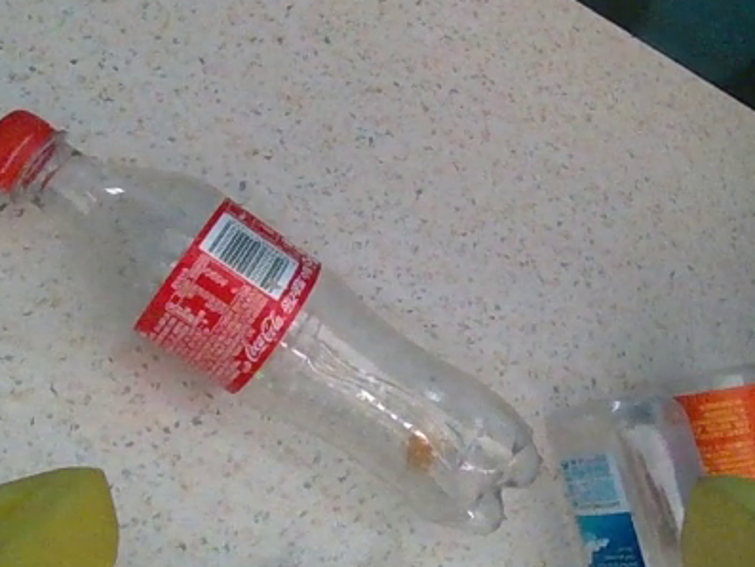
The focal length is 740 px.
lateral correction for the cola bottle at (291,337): left
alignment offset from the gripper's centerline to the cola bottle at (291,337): 3.8 centimeters to the left / 7.9 centimeters down
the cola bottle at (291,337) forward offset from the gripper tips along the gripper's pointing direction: 15.4 centimeters
